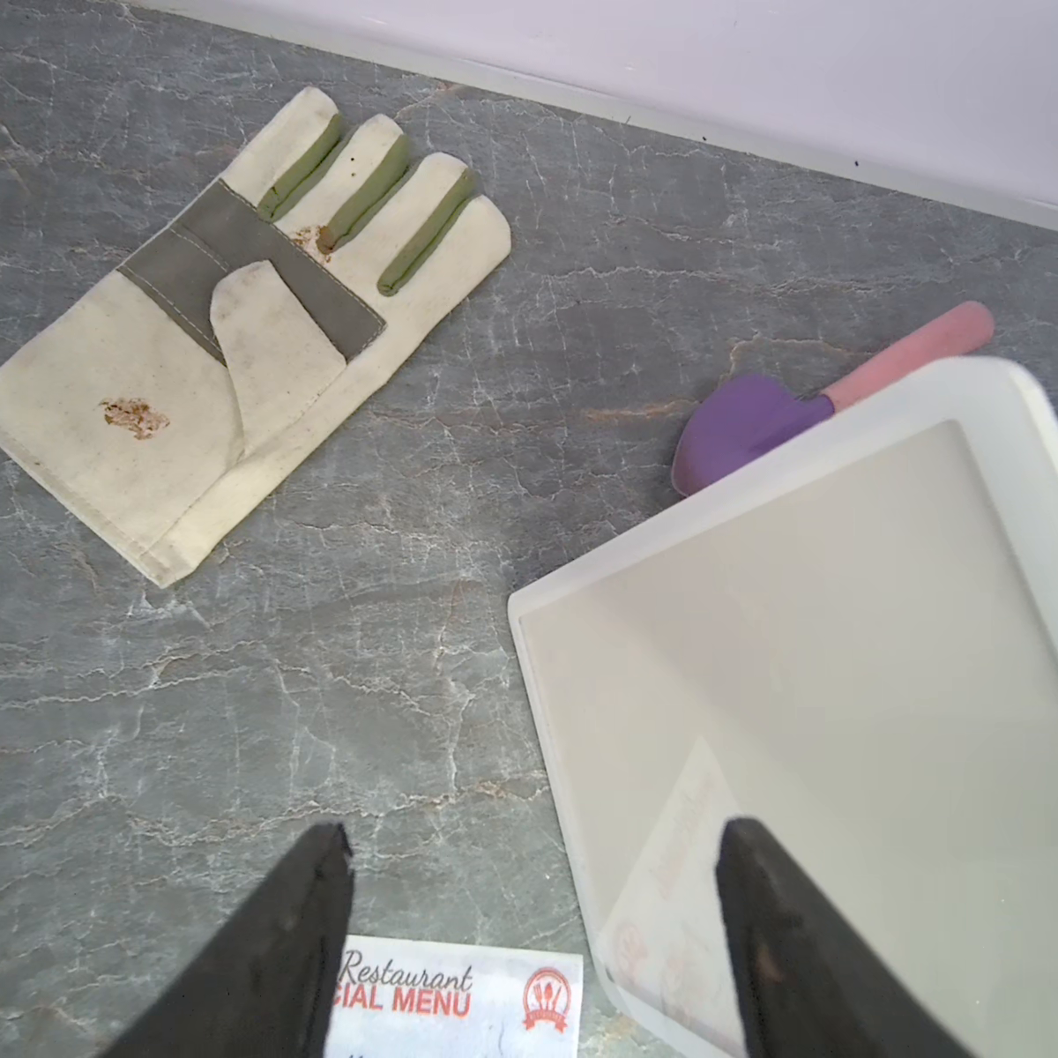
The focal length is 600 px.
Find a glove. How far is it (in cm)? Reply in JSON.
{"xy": [171, 398], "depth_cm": 29.0}
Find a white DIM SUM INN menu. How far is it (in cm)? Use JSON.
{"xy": [453, 1001], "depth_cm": 24.9}
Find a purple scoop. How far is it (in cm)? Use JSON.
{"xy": [753, 416], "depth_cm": 33.2}
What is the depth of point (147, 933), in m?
0.240
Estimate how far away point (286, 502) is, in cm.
29.0
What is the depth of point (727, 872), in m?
0.092
